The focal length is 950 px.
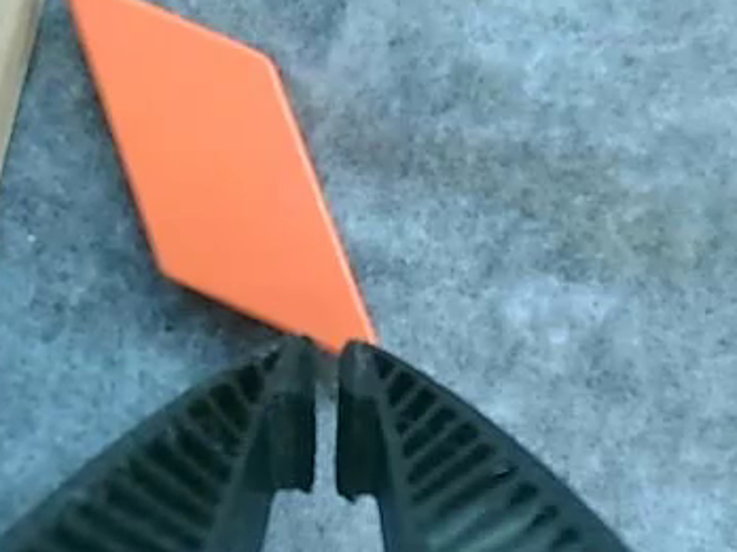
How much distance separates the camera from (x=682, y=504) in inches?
5.75

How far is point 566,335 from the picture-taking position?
5.79 inches

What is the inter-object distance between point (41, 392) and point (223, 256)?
0.033m

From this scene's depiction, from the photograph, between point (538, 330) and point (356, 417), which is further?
point (538, 330)

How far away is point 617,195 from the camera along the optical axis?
0.150 m

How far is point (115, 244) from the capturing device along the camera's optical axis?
0.143 m

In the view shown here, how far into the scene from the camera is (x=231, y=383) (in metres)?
0.115

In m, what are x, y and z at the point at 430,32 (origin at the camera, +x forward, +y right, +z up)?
(0.150, 0.010, 0.039)

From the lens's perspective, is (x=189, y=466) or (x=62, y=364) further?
(x=62, y=364)

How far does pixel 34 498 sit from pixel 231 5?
0.078 metres

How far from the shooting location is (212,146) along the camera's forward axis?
13.4cm

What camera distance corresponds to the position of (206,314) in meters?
0.143

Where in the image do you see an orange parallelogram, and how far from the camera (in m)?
(219,163), 0.134 m

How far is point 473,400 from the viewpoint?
0.145m

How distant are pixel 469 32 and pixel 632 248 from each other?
43mm

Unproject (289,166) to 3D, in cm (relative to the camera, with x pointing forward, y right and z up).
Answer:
(13.5, -1.1, 1.6)

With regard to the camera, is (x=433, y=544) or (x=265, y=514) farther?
(x=265, y=514)

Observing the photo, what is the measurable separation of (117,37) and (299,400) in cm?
5.9
